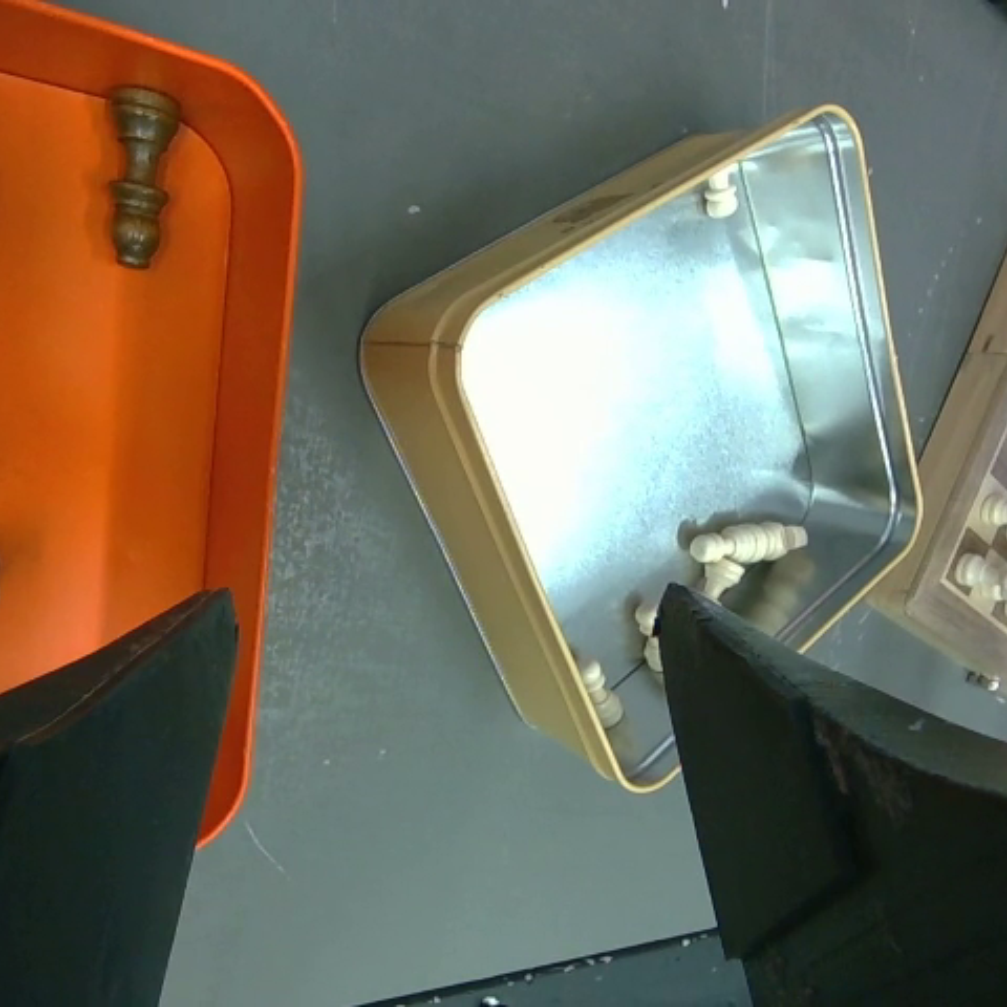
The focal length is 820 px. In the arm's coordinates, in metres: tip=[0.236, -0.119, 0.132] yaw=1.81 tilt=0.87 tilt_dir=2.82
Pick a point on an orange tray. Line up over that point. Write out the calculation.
Orange tray: at (11, 387)
Where the gripper would land: (241, 516)
Offset right in the image ~ -0.059 m
Offset up in the image ~ 0.040 m
Image right, in the arm's axes = (cos(yaw), sin(yaw)) = (cos(1.81), sin(1.81)) = (-0.237, 0.972)
Image up, in the arm's axes = (-sin(yaw), cos(yaw)) = (-0.972, -0.237)
Move = offset right * image right + offset up * image up = -0.059 * (-0.237, 0.972) + 0.040 * (-0.972, -0.237) = (-0.025, -0.067) m
Target = tip + move = (0.236, -0.119) + (-0.025, -0.067) = (0.211, -0.186) m
Distance to move = sqrt((-0.025)**2 + (-0.067)**2) = 0.072 m
Lined up before the move (within 0.02 m)? 0.072 >= 0.02, so no
